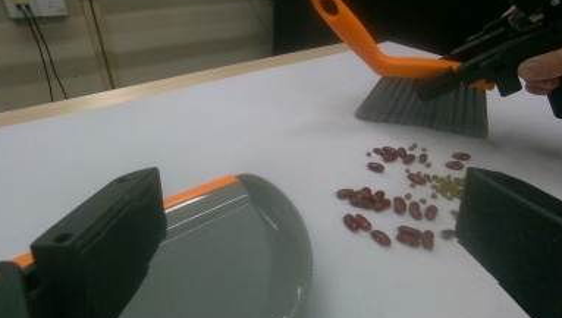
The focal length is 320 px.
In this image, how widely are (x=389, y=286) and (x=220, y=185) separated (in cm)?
13.8

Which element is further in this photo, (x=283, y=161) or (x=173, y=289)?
(x=283, y=161)

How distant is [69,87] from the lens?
4.054 ft

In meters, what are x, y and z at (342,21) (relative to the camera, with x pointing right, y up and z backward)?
(0.058, 0.129, -0.298)

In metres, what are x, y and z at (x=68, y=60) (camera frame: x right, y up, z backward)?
(-0.816, 0.377, -1.196)

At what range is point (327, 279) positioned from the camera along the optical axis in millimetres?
193

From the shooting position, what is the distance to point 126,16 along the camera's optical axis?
125.8 cm

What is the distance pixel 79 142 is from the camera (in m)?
0.302

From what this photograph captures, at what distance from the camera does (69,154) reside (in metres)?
0.284

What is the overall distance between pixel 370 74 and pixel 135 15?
1148 millimetres

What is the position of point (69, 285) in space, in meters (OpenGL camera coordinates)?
(-0.039, -0.024, -0.058)

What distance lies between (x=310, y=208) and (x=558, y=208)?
0.185 metres

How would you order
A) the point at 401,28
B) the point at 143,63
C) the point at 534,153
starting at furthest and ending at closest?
the point at 143,63 → the point at 401,28 → the point at 534,153

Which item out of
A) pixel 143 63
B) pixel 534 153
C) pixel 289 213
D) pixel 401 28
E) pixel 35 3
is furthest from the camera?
pixel 143 63

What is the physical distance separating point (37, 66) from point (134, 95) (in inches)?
39.67

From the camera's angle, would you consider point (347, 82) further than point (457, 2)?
No

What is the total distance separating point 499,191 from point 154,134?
31.0 centimetres

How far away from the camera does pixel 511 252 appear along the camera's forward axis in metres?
0.071

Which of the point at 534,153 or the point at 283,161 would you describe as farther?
the point at 534,153

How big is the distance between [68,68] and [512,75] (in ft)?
4.630

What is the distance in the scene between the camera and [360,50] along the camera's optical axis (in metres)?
0.319

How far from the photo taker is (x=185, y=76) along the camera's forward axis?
0.522m

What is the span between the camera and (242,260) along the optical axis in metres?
0.197
